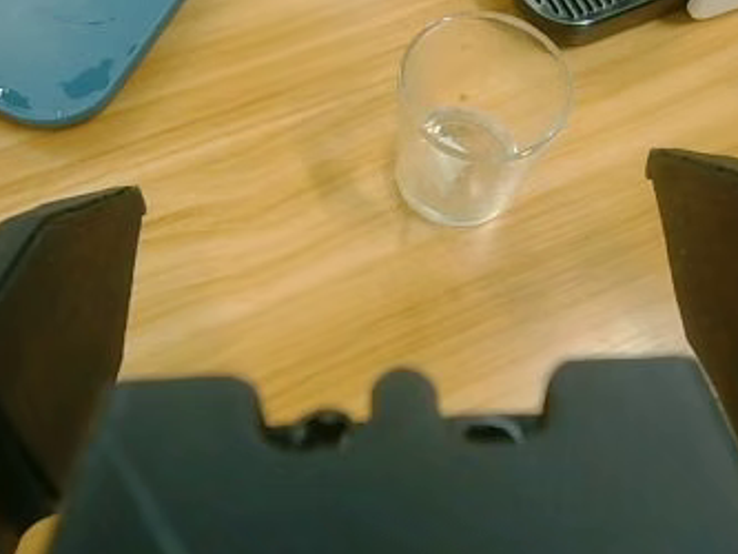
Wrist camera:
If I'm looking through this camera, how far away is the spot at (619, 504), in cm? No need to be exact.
Estimated at 5 cm.
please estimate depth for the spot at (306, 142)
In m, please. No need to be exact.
Looks like 0.34 m.
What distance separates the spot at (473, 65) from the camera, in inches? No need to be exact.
About 13 in from the camera.
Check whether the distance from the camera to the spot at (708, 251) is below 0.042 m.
No.
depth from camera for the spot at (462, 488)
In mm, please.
Roughly 50 mm.
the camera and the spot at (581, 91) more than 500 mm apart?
No.
